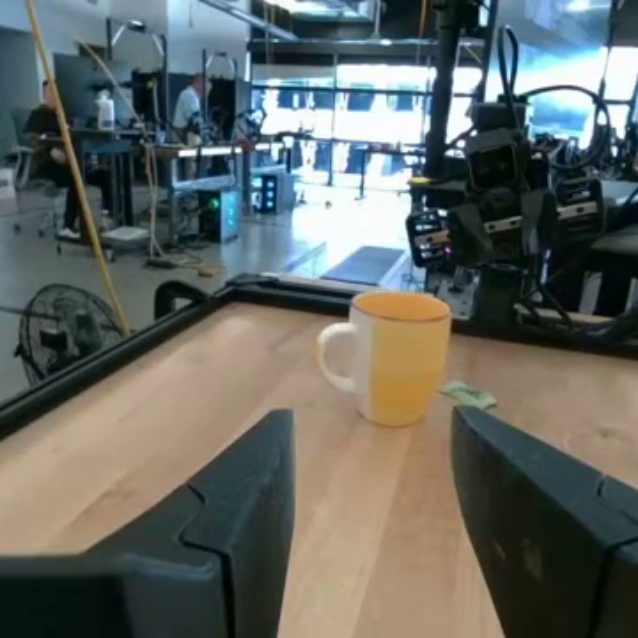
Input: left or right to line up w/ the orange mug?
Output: Right, no doubt.
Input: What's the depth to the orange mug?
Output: Roughly 46.1 cm.
